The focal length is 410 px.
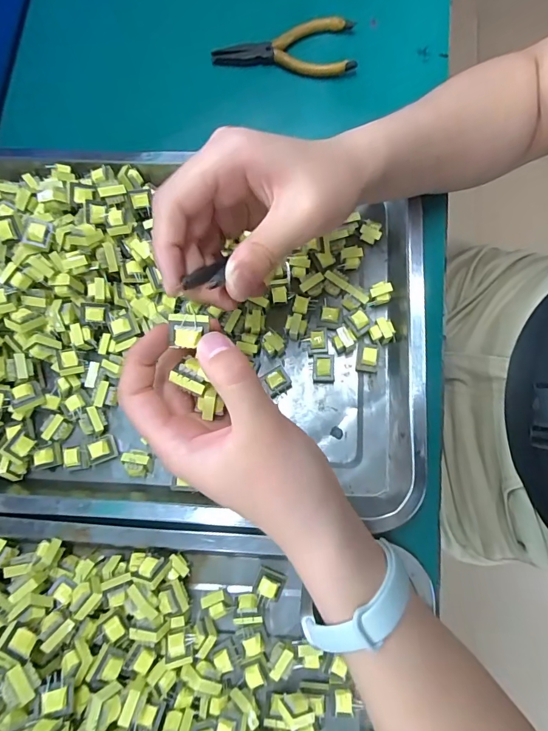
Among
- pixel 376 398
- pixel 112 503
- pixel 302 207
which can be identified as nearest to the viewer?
pixel 302 207

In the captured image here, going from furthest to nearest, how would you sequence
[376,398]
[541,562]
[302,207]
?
[541,562], [376,398], [302,207]

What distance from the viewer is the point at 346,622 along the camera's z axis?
0.639 ft

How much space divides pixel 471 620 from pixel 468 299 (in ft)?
3.154

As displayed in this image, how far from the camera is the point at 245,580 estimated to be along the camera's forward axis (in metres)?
0.288

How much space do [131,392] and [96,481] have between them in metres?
0.140

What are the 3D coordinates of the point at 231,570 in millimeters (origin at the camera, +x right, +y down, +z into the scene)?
(-30, 146, 290)

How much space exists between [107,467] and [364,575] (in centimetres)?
20.7

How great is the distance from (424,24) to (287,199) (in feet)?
4.409

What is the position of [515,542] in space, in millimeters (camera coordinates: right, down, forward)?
(230, 169, 384)

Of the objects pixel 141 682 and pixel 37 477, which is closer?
pixel 141 682

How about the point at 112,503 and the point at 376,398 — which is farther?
the point at 376,398

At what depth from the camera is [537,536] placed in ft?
1.205

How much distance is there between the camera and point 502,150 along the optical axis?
0.310 metres

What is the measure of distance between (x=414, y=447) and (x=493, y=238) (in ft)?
2.191

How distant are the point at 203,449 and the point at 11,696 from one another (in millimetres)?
175

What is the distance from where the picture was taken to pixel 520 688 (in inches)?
34.88

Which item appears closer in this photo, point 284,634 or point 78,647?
point 78,647

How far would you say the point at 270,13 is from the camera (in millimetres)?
984

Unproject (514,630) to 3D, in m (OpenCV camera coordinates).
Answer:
(0.594, 0.654, 0.992)

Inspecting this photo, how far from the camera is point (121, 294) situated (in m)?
0.317

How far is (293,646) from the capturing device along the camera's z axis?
27.3 cm

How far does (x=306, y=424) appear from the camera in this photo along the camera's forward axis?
0.312 m
